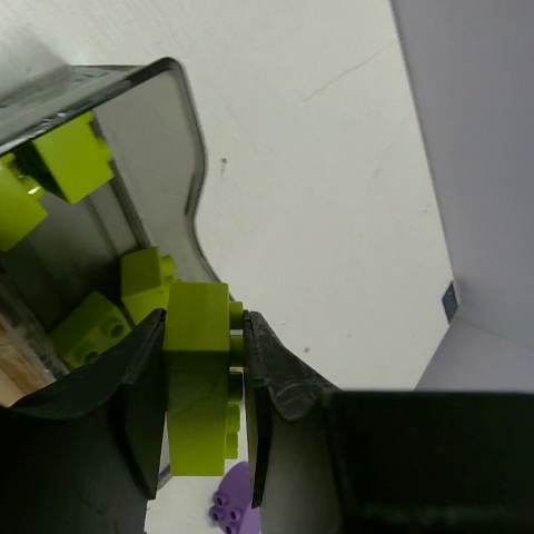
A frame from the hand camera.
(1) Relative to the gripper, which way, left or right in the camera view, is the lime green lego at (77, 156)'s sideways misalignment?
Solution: left
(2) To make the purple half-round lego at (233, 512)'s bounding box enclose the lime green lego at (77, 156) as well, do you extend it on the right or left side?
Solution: left
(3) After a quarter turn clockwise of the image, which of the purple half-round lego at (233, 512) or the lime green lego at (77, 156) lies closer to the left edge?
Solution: the purple half-round lego
